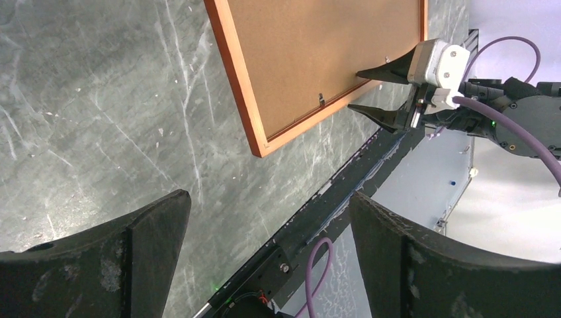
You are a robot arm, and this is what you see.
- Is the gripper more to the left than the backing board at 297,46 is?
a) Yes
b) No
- a
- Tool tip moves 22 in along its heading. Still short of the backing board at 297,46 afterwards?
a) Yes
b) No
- b
